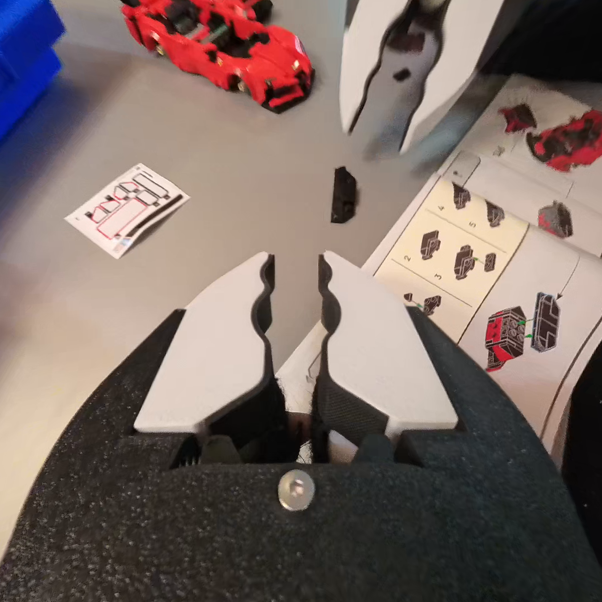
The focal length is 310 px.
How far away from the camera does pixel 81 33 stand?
0.894 feet

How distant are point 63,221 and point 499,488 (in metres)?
0.261

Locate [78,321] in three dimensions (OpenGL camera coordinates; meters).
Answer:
(-0.132, -0.011, -0.181)

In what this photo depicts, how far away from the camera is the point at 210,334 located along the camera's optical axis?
86 mm

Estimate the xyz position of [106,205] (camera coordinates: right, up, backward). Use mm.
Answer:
(-137, 69, -208)

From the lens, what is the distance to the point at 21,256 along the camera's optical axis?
19.3cm

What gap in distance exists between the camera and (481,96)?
0.866 ft

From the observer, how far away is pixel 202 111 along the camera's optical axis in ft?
0.803

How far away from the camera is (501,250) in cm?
18.4

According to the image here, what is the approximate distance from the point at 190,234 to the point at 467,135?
234 millimetres

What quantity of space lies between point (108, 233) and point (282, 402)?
15.7cm

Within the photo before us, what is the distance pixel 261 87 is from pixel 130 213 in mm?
143

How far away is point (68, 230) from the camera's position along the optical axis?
201mm

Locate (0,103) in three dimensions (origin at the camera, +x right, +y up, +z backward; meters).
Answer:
(-0.202, 0.134, -0.192)

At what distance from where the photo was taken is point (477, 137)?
0.242m

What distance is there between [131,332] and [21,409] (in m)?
0.063

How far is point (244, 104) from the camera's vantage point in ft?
0.818

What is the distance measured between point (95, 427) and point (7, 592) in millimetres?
24
